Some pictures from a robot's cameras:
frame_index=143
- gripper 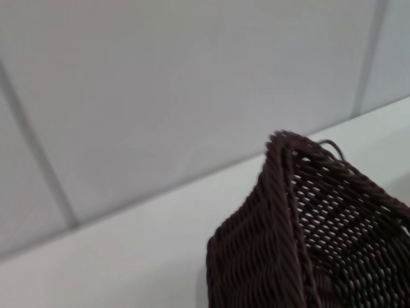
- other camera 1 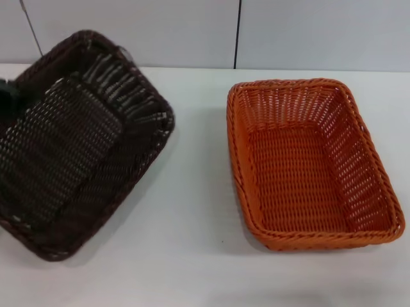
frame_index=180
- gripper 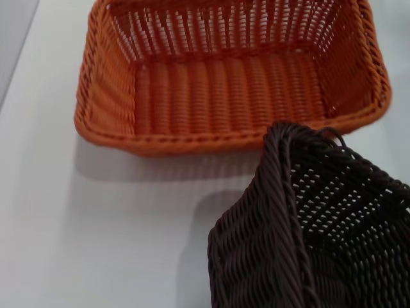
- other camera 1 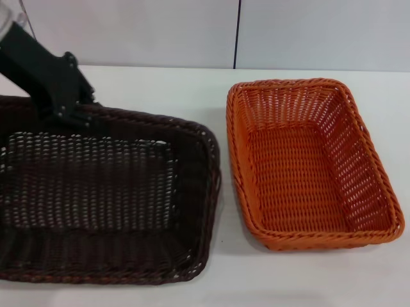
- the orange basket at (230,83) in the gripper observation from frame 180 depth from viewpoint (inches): 21.5
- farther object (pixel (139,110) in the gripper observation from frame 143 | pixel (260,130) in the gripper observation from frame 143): pixel (260,130) in the gripper observation from frame 143
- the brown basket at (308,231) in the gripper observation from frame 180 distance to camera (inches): 16.3
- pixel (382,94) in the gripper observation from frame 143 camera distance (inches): 26.2
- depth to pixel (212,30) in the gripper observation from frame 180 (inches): 21.6
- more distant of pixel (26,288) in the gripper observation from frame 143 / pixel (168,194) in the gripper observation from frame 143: pixel (168,194) in the gripper observation from frame 143
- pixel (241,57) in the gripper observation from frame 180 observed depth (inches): 22.3
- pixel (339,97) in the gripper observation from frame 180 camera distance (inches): 19.2
